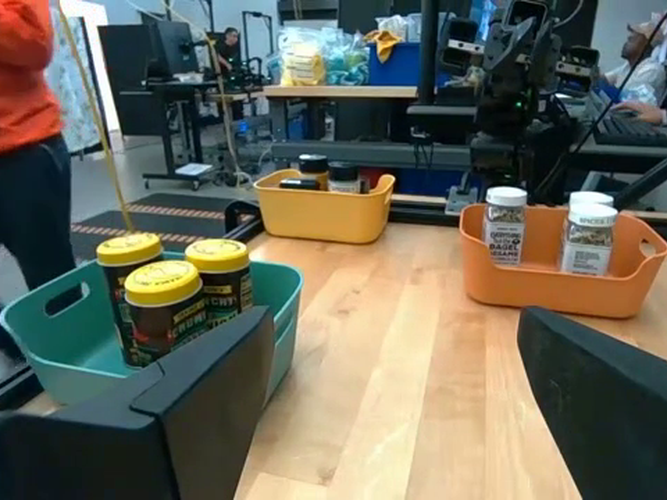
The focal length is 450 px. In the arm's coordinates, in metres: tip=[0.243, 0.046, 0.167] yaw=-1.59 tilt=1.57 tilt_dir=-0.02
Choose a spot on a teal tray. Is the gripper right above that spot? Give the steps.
Teal tray: at (72, 340)
Spot straight below the gripper: below the image
Offset right in the image: about -0.253 m
Offset up in the image: about 0.236 m
Image right, in the arm's axes = (cos(yaw), sin(yaw)) = (cos(-1.59), sin(-1.59)) = (-0.019, -1.000)
Image up, in the arm's axes = (-sin(yaw), cos(yaw)) = (1.000, -0.019)
Move = offset right * image right + offset up * image up = -0.253 * (-0.019, -1.000) + 0.236 * (1.000, -0.019) = (0.241, 0.249) m
New position = tip + move = (0.243, 0.046) + (0.241, 0.249) = (0.484, 0.295) m
Length of the move = sqrt(0.241^2 + 0.249^2) = 0.347 m
Lined up (within 0.02 m)? 0.347 >= 0.02, so no
